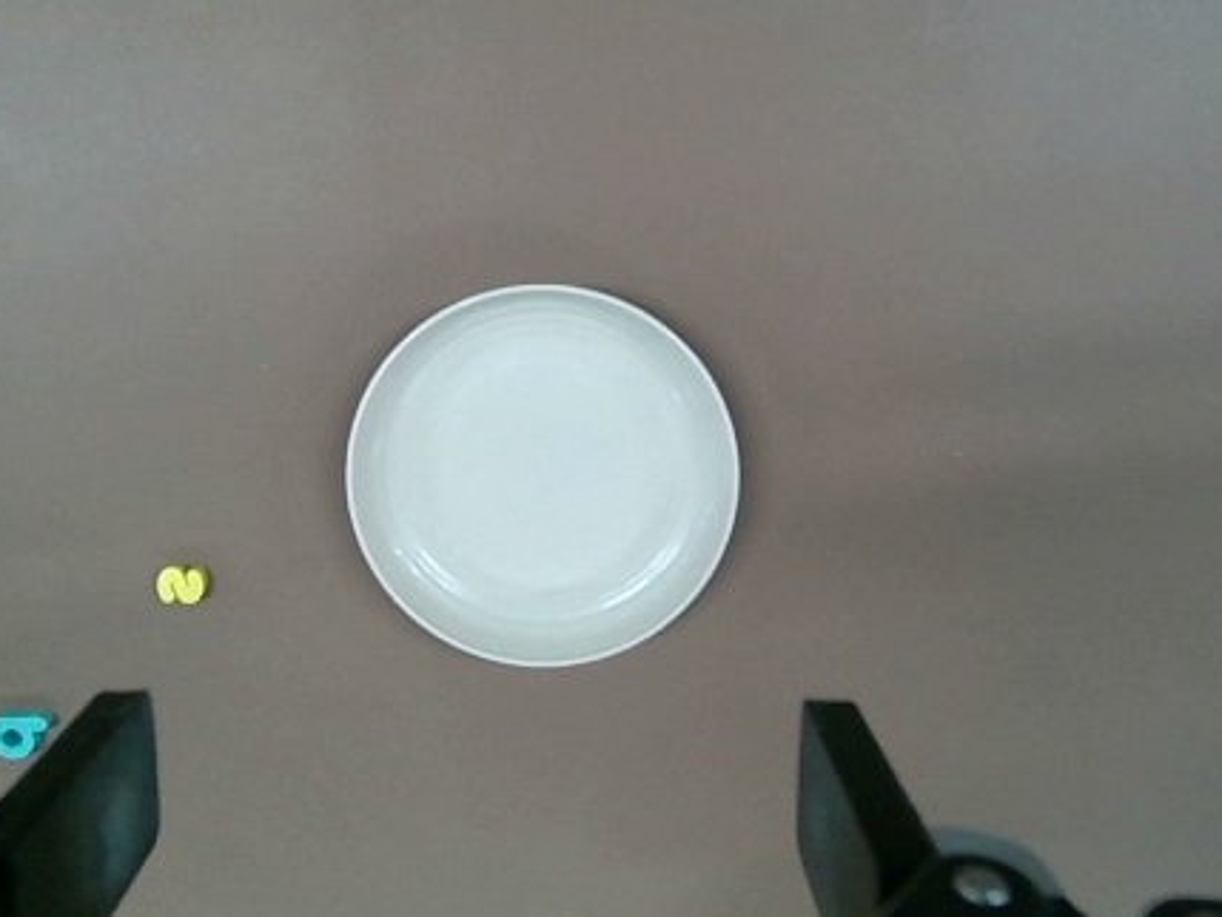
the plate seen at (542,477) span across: 198 mm
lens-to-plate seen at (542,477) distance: 576 mm
